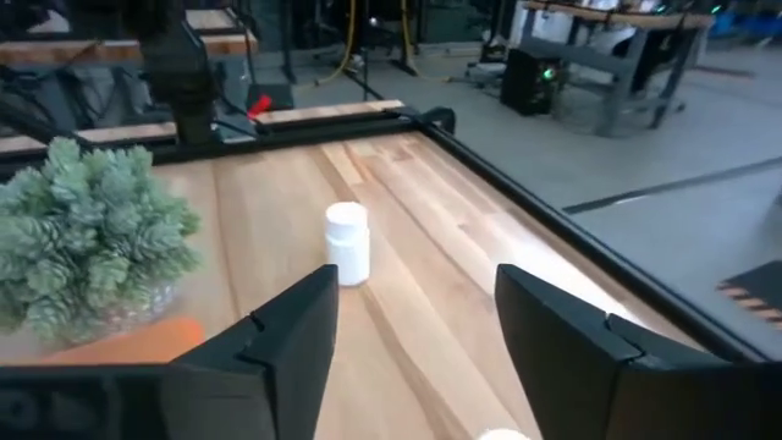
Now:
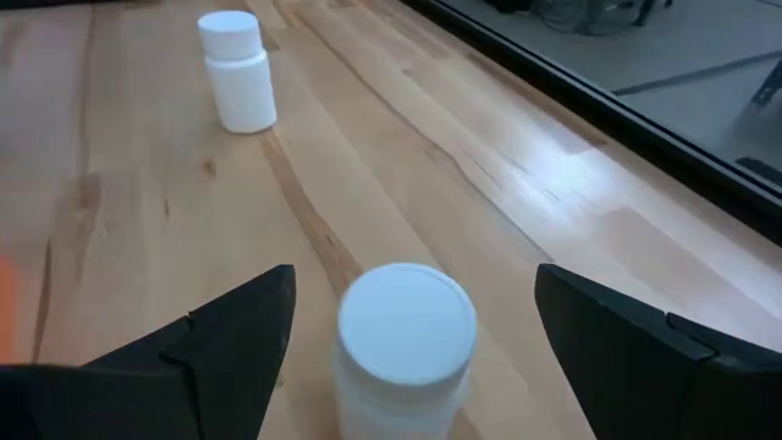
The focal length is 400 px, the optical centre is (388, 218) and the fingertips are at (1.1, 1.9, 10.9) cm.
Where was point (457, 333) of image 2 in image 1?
out of view
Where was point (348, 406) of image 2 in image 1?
out of view
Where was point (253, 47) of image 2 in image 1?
[361, 231]
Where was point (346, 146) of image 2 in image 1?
[424, 298]
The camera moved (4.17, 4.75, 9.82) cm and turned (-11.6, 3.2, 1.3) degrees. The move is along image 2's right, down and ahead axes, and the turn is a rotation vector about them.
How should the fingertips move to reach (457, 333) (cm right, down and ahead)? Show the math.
Same point in image 1: out of view, so can't triangulate
Estimated depth ~ 9.9 cm
Right of the camera = (x - centre x) * depth / focal length = (457 - 388) * 9.9 / 400 = 1.7 cm
Down from the camera = (y - centre y) * depth / focal length = (333 - 218) * 9.9 / 400 = 2.8 cm
Offset = (right, down, depth) - fingertips = (1.7, 2.8, 9.9) - (1.1, 1.9, 10.9) = (0.6, 0.9, -1.0) cm
If I closed now, would that point be between the fingertips? yes
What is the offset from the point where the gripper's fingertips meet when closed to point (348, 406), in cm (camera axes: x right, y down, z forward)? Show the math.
Same point in image 1: out of view, so can't triangulate
Estimated depth ~ 11.0 cm
Right of the camera = (x - centre x) * depth / focal length = (348 - 388) * 11.0 / 400 = -1.1 cm
Down from the camera = (y - centre y) * depth / focal length = (406 - 218) * 11.0 / 400 = 5.2 cm
Offset = (right, down, depth) - fingertips = (-1.1, 5.2, 11.0) - (1.1, 1.9, 10.9) = (-2.2, 3.3, 0.1) cm
If I closed now, would that point be between the fingertips? no
